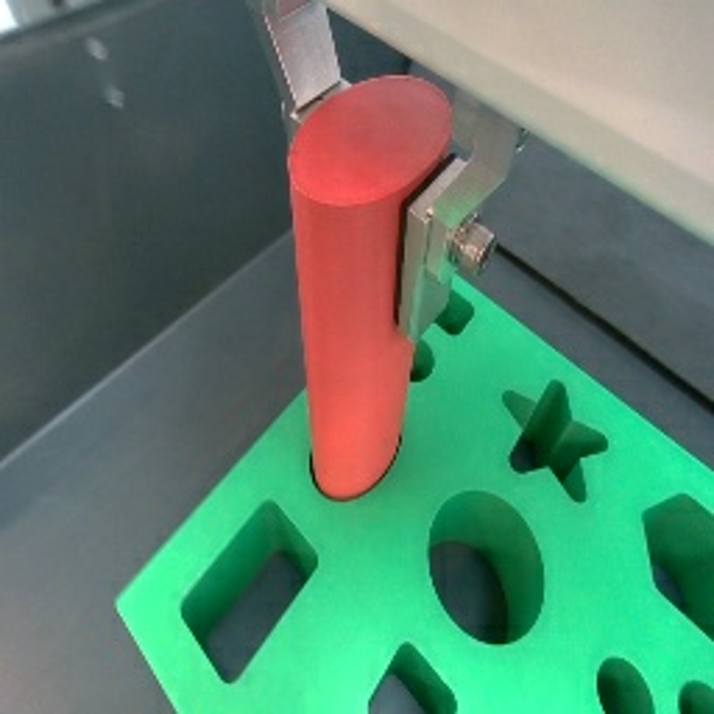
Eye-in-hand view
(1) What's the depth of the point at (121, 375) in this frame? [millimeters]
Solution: 287 mm or so.
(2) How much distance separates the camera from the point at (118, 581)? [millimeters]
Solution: 225 mm or so.
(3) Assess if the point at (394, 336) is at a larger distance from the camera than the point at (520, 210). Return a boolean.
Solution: False
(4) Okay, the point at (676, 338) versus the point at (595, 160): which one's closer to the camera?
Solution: Going with the point at (595, 160).
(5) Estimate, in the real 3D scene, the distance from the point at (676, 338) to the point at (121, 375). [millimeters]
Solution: The distance is about 384 mm.
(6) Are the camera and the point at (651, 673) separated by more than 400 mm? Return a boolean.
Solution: False
